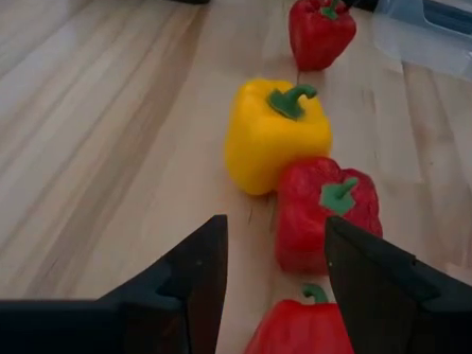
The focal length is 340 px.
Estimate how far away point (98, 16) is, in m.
0.38
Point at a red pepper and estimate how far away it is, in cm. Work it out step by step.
Location: (322, 27)
Endpoints: (290, 33), (354, 33)
Apparent size = 354 - 290 = 64 px
Actual size ≈ 6.7 cm
Distance from the camera = focal length × actual size / apparent size = 340 × 6.7 / 64 = 35.6 cm
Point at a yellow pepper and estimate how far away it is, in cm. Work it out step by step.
Location: (280, 128)
Endpoints: (227, 137), (331, 137)
Apparent size = 331 - 227 = 104 px
Actual size ≈ 7.0 cm
Distance from the camera = focal length × actual size / apparent size = 340 × 7.0 / 104 = 22.9 cm
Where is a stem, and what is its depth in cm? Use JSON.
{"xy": [313, 290], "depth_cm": 19.1}
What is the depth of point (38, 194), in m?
0.23
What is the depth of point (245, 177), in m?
0.24
